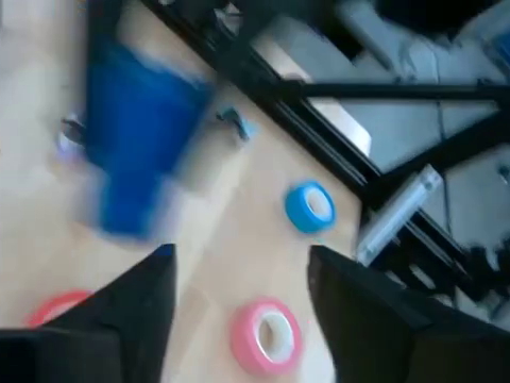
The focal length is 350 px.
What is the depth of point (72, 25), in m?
0.366
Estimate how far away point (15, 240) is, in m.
0.246
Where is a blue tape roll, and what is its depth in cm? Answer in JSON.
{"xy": [309, 206], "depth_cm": 40.3}
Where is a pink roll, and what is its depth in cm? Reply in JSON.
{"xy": [265, 329], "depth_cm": 32.0}
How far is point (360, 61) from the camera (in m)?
0.726
